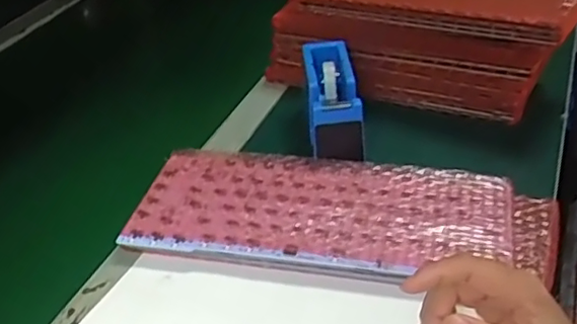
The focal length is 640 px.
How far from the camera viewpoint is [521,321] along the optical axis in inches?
14.89

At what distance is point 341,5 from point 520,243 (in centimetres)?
31.0

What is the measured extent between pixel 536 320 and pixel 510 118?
0.320 meters

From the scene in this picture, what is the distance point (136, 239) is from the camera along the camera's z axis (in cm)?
53.6

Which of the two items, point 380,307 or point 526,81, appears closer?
point 380,307

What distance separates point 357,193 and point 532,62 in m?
0.219

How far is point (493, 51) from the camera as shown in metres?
0.617

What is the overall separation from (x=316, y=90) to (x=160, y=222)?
0.616 ft

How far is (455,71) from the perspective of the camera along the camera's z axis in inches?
25.65

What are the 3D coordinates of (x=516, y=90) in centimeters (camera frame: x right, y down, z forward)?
(22.4, -7.0, 62.9)

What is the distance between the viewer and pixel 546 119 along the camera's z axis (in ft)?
2.152

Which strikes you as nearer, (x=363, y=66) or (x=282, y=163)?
(x=282, y=163)

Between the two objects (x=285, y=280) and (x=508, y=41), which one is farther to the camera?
(x=508, y=41)

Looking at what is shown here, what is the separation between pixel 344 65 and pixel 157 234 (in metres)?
0.238

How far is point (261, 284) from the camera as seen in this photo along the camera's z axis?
514 mm

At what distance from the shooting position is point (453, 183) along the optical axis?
547mm

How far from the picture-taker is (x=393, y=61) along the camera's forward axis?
0.681 meters

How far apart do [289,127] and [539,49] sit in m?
0.269

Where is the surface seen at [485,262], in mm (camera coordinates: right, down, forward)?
(116, 60, 380)

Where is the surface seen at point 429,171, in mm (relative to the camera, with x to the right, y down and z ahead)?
(122, 8, 555)

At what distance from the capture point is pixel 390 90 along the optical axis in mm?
702

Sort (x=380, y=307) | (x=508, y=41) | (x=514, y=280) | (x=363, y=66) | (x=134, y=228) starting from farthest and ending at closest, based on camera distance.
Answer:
(x=363, y=66), (x=508, y=41), (x=134, y=228), (x=380, y=307), (x=514, y=280)

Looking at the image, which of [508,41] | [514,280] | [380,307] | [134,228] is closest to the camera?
[514,280]
